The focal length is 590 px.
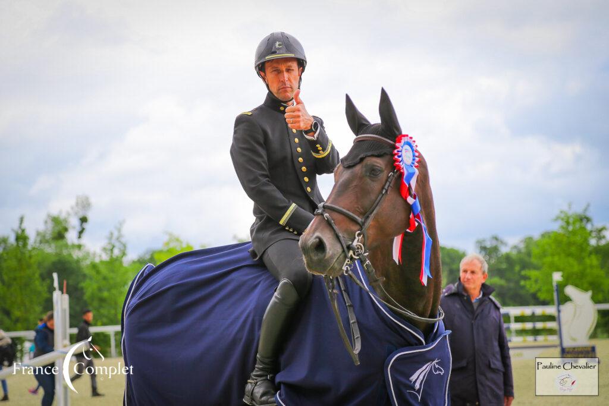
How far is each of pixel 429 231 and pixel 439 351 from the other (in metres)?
0.79

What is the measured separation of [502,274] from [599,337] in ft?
62.4

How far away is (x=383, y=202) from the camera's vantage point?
3.46 m

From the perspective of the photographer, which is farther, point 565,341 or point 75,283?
point 75,283

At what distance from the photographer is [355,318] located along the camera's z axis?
3791 millimetres

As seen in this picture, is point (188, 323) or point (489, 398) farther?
point (489, 398)

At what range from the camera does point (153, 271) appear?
5375mm

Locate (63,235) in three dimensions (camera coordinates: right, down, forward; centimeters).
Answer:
(-2230, 297, 5488)

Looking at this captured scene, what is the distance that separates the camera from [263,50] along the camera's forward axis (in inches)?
182

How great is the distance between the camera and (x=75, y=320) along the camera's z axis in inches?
1529

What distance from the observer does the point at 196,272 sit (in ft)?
16.1

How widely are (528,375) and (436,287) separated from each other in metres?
11.6

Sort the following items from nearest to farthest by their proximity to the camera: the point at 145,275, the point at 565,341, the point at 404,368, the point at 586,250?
the point at 404,368 → the point at 145,275 → the point at 565,341 → the point at 586,250

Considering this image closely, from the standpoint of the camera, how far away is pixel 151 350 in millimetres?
4707

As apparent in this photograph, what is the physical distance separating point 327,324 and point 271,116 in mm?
1746

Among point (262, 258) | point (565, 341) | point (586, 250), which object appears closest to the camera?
point (262, 258)

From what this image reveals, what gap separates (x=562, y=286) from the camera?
30234 mm

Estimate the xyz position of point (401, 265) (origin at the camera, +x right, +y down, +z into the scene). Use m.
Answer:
(0.61, 0.39, 3.70)

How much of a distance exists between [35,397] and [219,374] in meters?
12.4

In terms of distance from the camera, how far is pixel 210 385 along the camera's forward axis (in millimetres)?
4324

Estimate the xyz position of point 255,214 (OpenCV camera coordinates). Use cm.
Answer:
(-38, 9, 465)

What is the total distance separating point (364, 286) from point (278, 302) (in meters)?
0.63

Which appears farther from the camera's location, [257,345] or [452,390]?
[452,390]
